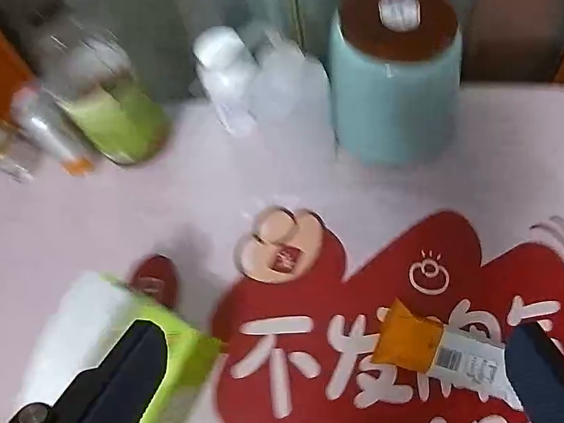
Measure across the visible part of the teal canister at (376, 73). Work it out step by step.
Actual span ≈ 9.7 cm
Edges: (330, 73), (459, 73)
Span in the image = 459 − 330 = 129 px
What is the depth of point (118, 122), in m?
0.34
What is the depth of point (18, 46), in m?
0.35
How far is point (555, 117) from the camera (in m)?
0.40
